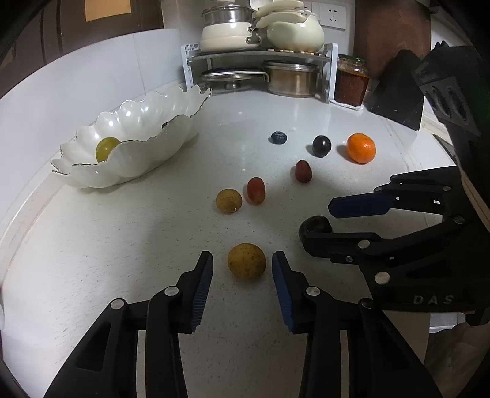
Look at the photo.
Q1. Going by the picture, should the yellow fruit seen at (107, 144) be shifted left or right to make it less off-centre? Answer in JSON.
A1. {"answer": "right"}

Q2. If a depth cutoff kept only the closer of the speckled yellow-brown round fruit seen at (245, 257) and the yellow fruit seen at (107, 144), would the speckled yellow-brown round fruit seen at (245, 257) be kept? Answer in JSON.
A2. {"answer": "yes"}

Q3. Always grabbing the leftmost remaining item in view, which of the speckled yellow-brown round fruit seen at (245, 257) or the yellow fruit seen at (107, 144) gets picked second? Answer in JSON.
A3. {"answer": "the speckled yellow-brown round fruit"}

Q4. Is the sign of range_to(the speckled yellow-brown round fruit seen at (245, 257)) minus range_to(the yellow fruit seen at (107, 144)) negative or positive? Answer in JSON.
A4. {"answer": "negative"}

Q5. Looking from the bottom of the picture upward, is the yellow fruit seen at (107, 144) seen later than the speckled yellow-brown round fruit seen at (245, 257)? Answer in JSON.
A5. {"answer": "yes"}

